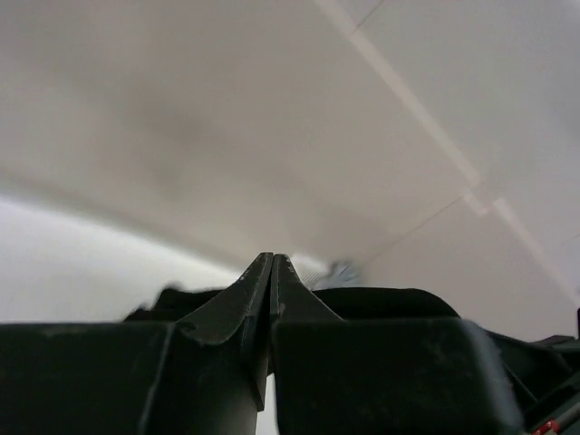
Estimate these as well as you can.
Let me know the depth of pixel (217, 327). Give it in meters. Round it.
0.07 meters.
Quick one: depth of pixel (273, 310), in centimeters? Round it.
The depth is 9 centimeters.
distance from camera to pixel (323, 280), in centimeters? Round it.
Its depth is about 98 centimeters.
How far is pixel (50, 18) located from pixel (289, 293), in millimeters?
513 millimeters or so.
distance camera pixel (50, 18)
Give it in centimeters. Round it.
Its depth is about 43 centimeters.
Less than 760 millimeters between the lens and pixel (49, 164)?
yes
